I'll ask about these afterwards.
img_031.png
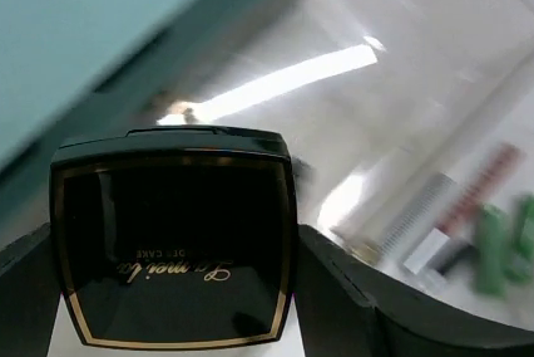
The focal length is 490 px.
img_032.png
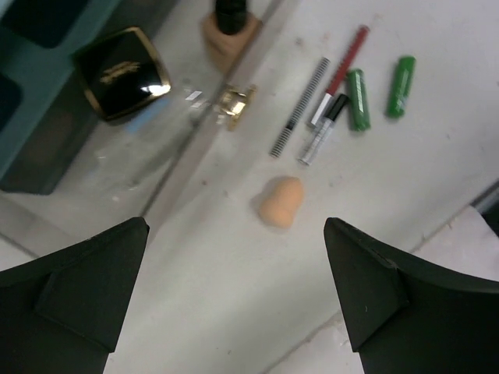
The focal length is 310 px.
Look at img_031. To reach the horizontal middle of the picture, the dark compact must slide right.
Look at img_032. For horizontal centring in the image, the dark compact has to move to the right.
